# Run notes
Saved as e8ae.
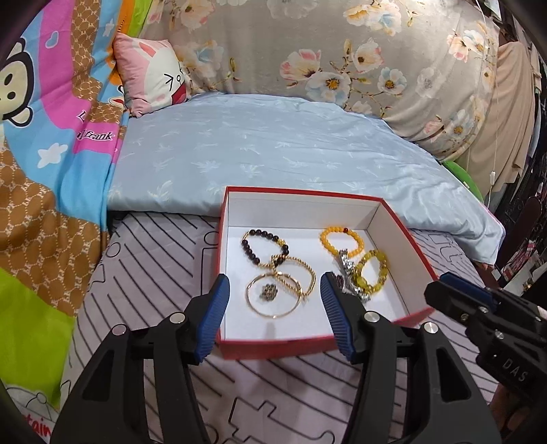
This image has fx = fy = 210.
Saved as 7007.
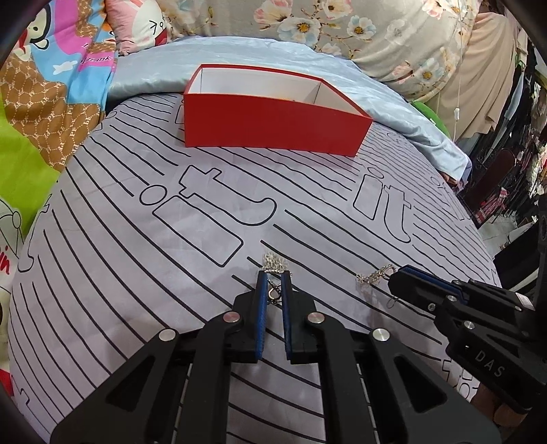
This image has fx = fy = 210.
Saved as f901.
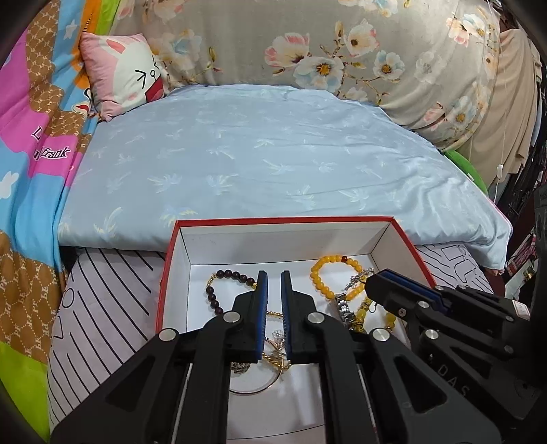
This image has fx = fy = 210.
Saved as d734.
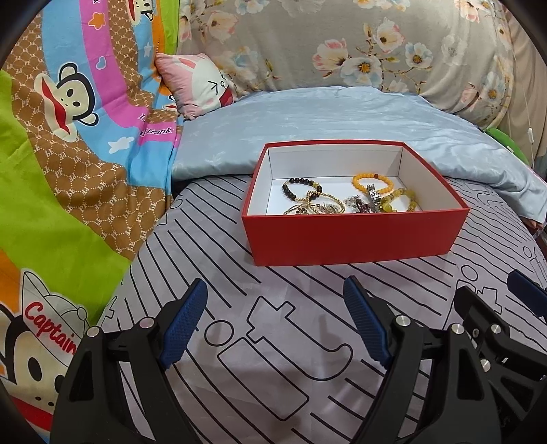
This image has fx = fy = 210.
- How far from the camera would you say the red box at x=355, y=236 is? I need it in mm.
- 173 millimetres
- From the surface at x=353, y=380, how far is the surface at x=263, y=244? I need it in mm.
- 141 millimetres
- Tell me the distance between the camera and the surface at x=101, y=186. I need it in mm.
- 265 millimetres
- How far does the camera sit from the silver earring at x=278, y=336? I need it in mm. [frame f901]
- 168 millimetres
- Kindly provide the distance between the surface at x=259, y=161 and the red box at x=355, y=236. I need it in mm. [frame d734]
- 157 millimetres
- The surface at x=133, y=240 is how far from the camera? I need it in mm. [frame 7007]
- 134 millimetres
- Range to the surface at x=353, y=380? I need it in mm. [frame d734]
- 115 millimetres
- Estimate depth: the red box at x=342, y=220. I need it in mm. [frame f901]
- 202 millimetres
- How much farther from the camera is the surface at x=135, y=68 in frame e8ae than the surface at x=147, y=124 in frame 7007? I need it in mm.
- 216 millimetres
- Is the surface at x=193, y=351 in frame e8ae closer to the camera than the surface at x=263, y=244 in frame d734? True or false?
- true
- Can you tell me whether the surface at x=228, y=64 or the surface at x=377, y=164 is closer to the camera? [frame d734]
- the surface at x=377, y=164
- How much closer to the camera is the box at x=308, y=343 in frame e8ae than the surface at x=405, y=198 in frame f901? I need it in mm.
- 176 millimetres
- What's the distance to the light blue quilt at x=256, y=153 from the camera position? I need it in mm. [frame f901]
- 335 millimetres
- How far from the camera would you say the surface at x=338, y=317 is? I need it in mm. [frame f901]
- 187 millimetres
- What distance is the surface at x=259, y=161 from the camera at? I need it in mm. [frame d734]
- 264 millimetres
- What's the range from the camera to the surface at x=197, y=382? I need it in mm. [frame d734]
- 123 millimetres
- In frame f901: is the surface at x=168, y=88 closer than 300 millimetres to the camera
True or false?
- false
